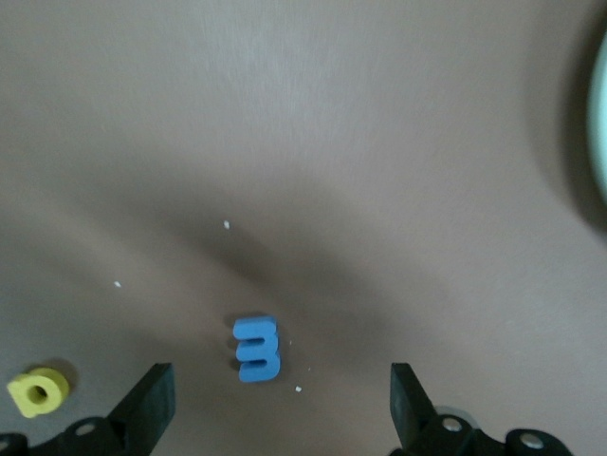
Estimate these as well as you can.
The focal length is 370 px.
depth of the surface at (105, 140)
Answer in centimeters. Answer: 18.7 cm
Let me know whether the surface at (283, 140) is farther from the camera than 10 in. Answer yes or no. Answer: no
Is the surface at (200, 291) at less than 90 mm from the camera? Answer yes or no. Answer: no
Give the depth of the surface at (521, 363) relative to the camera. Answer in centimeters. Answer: 23.3 cm
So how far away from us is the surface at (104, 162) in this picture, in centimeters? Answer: 18.9 cm
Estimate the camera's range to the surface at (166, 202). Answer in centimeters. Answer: 19.6 cm
